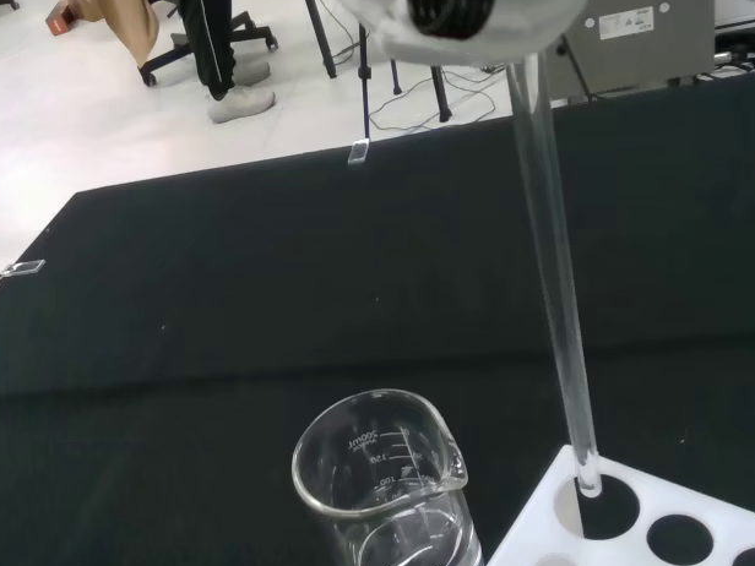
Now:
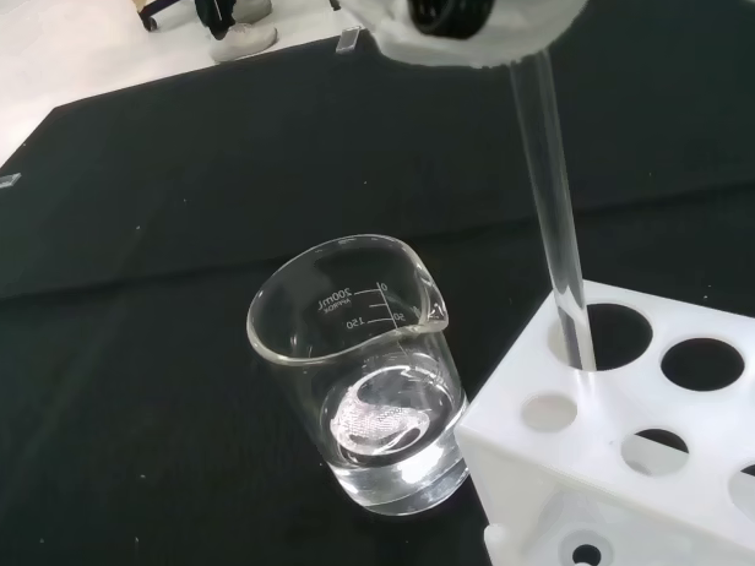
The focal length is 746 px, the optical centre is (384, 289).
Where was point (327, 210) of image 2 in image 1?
[342, 324]
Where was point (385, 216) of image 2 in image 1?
[396, 335]
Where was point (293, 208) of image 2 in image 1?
[310, 320]
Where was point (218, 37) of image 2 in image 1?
[217, 98]
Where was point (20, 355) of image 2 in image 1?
[52, 452]
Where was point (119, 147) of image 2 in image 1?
[142, 241]
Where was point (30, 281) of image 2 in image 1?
[59, 375]
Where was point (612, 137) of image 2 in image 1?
[601, 275]
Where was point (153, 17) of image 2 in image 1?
[153, 73]
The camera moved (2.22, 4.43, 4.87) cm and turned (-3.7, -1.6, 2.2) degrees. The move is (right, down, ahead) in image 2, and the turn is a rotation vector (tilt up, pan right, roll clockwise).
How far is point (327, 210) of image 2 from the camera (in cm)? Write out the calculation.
Same point in image 1: (342, 324)
Lens distortion: small
Without the rotation = (342, 324) rotated by (3.7, 1.6, -2.2) degrees = (363, 277)
Parallax in y = 277 - 210 = 67 px
Pixels from centre = 277 - 289 = -12 px
Depth = (focal length × move down - pixels from centre × move ahead) / parallax = (746 × 4.43 - (-12) × 4.87) / 67 = (3304.78 - (-58.44)) / 67 = 3363.22 / 67 = 50.2 cm
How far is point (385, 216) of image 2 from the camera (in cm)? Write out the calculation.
Same point in image 1: (396, 335)
Lens distortion: small
Without the rotation = (396, 335) rotated by (3.7, 1.6, -2.2) degrees = (418, 286)
Parallax in y = 286 - 216 = 70 px
Pixels from centre = 286 - 289 = -3 px
Depth = (focal length × move down - pixels from centre × move ahead) / parallax = (746 × 4.43 - (-3) × 4.87) / 70 = (3304.78 - (-14.61)) / 70 = 3319.39 / 70 = 47.4 cm
